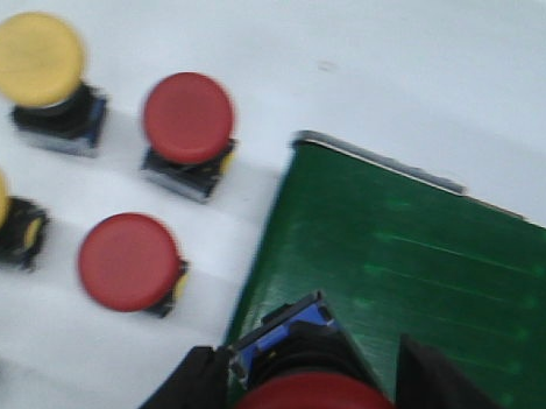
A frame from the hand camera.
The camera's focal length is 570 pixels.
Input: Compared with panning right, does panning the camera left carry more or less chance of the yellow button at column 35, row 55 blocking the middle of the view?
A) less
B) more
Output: B)
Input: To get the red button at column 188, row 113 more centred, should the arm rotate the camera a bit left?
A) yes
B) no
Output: A)
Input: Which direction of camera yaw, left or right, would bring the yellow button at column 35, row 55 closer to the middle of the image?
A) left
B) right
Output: A)
